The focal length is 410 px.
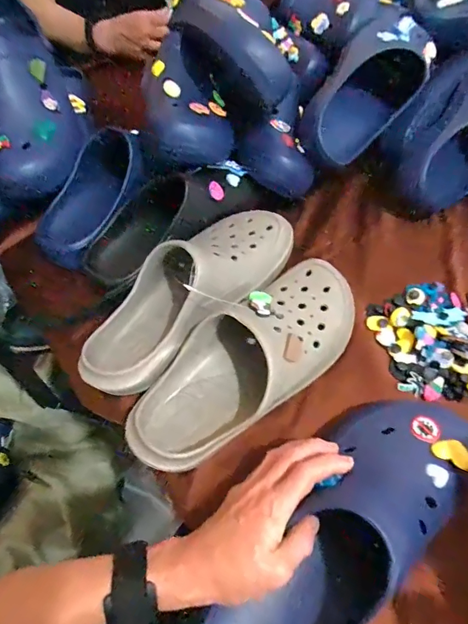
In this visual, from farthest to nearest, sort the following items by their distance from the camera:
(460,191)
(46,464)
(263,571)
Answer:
(46,464) → (460,191) → (263,571)

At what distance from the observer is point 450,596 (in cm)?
35.2

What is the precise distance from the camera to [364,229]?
594 millimetres

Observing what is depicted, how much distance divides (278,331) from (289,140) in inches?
11.57

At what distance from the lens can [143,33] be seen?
77.2 cm

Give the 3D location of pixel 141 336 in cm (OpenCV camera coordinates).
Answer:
(-11.2, 3.0, 50.0)

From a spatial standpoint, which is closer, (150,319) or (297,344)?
(297,344)

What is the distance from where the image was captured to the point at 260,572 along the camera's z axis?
0.302 metres

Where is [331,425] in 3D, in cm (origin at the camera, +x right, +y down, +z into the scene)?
(10.4, 12.1, 44.1)

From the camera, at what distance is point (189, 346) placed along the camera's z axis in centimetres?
43.2

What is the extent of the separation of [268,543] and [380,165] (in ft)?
1.634

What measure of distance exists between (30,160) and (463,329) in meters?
0.593

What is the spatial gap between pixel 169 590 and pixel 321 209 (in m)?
0.483

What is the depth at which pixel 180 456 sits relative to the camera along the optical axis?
1.240ft

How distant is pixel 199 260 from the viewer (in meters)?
0.423

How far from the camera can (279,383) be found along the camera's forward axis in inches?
15.49

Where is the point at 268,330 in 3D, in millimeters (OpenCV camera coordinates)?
(34, 18, 406)

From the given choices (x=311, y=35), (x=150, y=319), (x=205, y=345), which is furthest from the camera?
(x=311, y=35)

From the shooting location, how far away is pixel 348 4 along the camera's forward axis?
2.040 ft

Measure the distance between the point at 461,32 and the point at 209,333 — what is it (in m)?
0.603

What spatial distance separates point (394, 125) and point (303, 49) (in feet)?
0.692

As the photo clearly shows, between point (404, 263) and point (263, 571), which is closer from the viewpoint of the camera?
point (263, 571)
